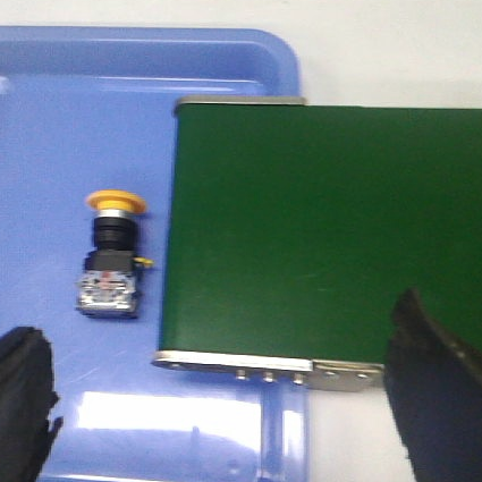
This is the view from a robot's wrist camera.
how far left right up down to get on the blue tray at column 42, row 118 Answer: Left 12.2 centimeters and up 0.7 centimeters.
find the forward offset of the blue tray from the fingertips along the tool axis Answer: 31.1 centimeters.
